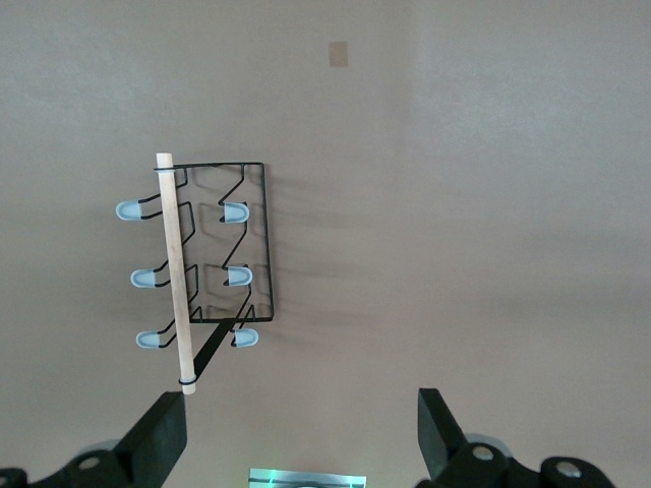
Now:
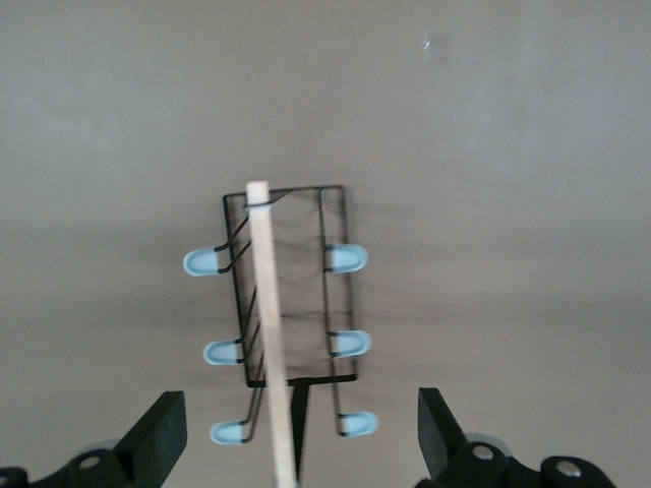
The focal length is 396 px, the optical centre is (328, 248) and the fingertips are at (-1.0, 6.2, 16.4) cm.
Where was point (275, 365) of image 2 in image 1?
[176, 286]
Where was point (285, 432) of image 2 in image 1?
[185, 336]
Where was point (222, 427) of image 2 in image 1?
[145, 335]
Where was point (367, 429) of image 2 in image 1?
[252, 342]
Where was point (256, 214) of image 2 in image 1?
[162, 175]
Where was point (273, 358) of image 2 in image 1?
[175, 280]
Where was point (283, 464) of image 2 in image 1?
[183, 359]
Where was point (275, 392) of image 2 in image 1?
[176, 306]
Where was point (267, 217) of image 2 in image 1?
[170, 178]
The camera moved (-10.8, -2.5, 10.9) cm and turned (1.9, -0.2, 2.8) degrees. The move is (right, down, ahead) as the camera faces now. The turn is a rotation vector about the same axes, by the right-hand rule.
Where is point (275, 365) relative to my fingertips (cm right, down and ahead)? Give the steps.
Same point in image 1: (176, 286)
Lens distortion: small
Corrected for the turn = (176, 286) rotated by (-1.9, 0.2, -2.8) degrees = (179, 307)
Parallax in x = 179 - 275 = -96 px
Pixels from centre = 179 - 328 = -149 px
Depth = (focal length · move right - pixels from centre · move ahead) / parallax = (396 · (-10.8) - (-149) · 10.9) / (-96) = (-4276.8 - (-1624.1)) / (-96) = -2652.7 / (-96) = 27.6 cm
Right of the camera = (x - centre x) · depth / focal length = (275 - 328) · 27.6 / 396 = -3.7 cm
Down from the camera = (y - centre y) · depth / focal length = (365 - 248) · 27.6 / 396 = 8.2 cm
Offset = (right, down, depth) - fingertips = (-3.7, 8.2, 27.6) - (-1.0, 6.2, 16.4) = (-2.7, 2.0, 11.2) cm
Between the fingers? no
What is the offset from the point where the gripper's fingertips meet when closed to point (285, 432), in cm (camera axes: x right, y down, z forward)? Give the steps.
Same point in image 1: (185, 336)
Lens distortion: small
Corrected for the turn = (185, 336) rotated by (-1.9, 0.2, -2.8) degrees = (190, 357)
Parallax in x = 190 - 285 = -95 px
Pixels from centre = 190 - 328 = -138 px
Depth = (focal length · move right - pixels from centre · move ahead) / parallax = (396 · (-10.8) - (-138) · 10.9) / (-95) = (-4276.8 - (-1504.2)) / (-95) = -2772.6 / (-95) = 29.2 cm
Right of the camera ≈ -3.2 cm
Down from the camera ≈ 13.8 cm
Offset = (right, down, depth) - fingertips = (-3.2, 13.8, 29.2) - (-1.0, 6.2, 16.4) = (-2.2, 7.6, 12.8) cm
Between the fingers? no
